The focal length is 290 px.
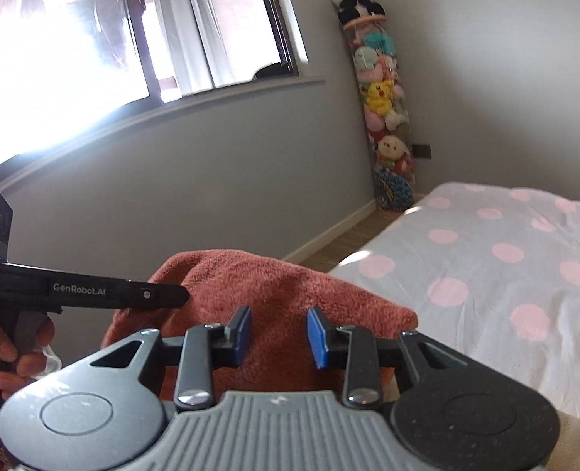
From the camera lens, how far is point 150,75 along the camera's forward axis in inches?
36.83

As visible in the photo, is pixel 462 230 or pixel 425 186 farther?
pixel 425 186

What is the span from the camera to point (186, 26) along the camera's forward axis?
1.838 meters

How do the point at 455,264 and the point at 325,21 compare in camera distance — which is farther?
the point at 325,21

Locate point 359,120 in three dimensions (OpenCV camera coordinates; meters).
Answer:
(0.414, -0.681, 1.579)

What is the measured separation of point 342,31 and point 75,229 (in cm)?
168.2

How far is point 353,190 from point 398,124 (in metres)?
0.474

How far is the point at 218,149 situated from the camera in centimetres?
112.4

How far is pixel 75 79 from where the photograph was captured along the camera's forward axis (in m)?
0.797

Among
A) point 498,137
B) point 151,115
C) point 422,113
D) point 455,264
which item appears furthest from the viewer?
point 422,113

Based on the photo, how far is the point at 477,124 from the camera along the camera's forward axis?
1216mm

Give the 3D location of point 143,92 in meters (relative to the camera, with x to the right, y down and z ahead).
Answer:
(-0.587, -0.587, 0.964)

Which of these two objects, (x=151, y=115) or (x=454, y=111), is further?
(x=454, y=111)

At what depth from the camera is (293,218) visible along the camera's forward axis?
4.700 ft

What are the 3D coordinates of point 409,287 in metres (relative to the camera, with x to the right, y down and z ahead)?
(0.210, 0.090, 0.471)

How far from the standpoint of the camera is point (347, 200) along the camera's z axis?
1634 millimetres

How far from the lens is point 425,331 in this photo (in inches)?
14.80

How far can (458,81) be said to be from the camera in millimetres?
1173

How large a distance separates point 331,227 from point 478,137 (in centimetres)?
98.8

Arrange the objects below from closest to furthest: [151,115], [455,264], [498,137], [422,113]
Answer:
[455,264]
[151,115]
[498,137]
[422,113]

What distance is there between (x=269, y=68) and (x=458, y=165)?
3.800ft

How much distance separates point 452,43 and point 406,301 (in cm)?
143.2

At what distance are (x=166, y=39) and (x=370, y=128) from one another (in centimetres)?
175.2
